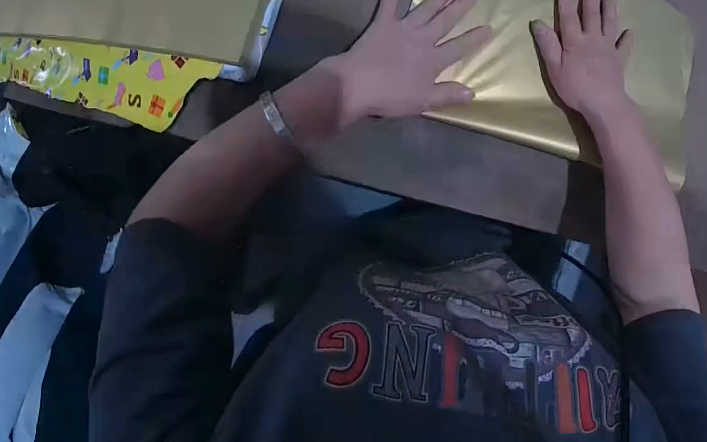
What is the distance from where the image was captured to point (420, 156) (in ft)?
1.182

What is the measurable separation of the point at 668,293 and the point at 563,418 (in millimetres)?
173

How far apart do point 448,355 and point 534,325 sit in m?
0.069

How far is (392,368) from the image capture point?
0.599 ft

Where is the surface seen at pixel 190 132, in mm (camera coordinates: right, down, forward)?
(-172, -85, 360)

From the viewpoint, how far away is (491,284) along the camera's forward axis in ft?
0.925

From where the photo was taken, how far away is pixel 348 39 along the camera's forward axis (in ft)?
1.075

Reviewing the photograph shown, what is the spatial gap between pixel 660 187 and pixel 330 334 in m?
0.297

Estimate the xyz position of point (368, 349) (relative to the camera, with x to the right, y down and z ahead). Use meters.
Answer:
(0.006, 0.065, 0.186)

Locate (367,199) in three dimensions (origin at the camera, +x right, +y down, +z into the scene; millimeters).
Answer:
(16, -24, 441)

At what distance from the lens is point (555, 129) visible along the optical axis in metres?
0.328

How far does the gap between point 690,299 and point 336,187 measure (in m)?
0.389

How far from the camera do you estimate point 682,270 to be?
234 millimetres

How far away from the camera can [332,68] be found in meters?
0.282

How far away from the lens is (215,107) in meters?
0.357

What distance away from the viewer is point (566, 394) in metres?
0.171
